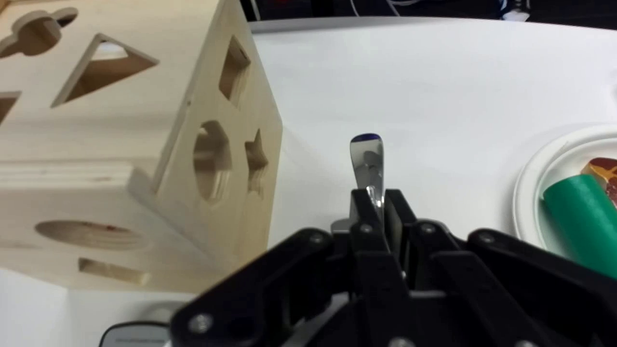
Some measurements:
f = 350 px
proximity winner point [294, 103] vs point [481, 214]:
point [481, 214]
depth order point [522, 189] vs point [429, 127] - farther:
point [429, 127]
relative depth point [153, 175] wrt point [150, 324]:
-3.8 in
